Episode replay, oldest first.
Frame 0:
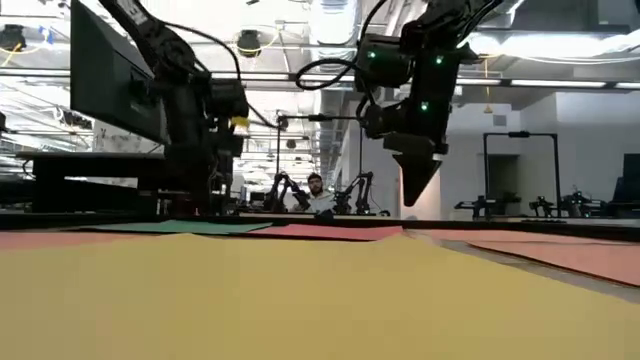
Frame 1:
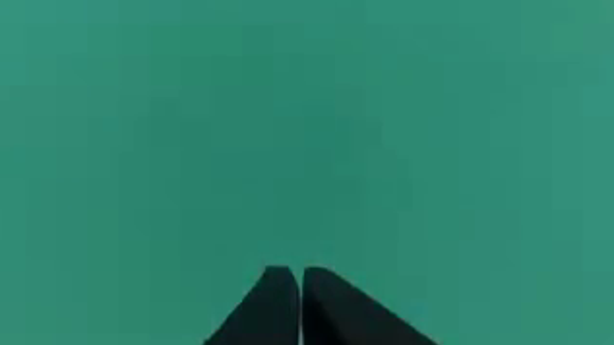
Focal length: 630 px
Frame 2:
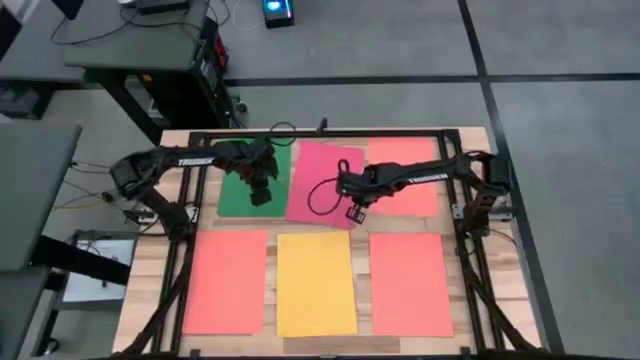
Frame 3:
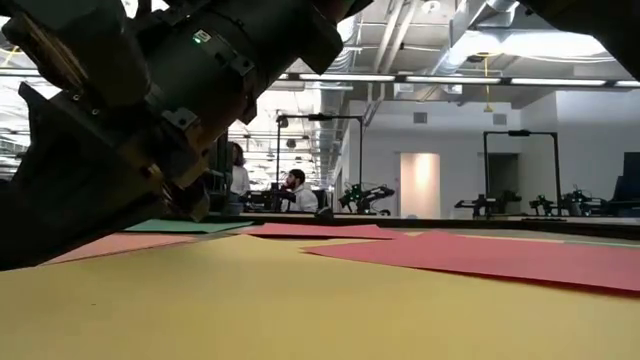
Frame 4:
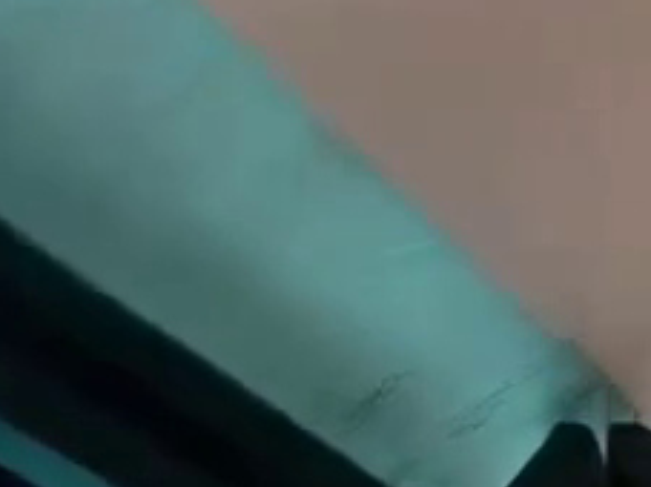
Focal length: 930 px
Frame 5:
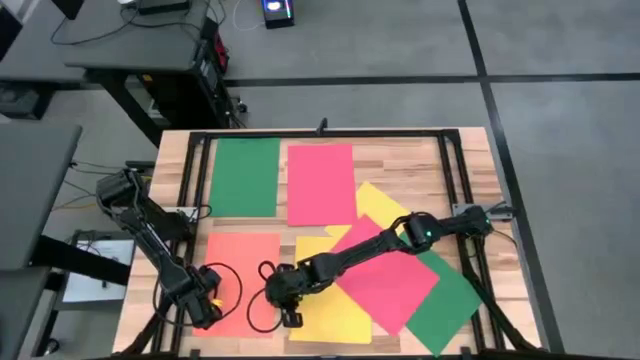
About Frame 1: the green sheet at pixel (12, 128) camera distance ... 12.1 centimetres.
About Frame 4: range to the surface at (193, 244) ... 11.3 centimetres.
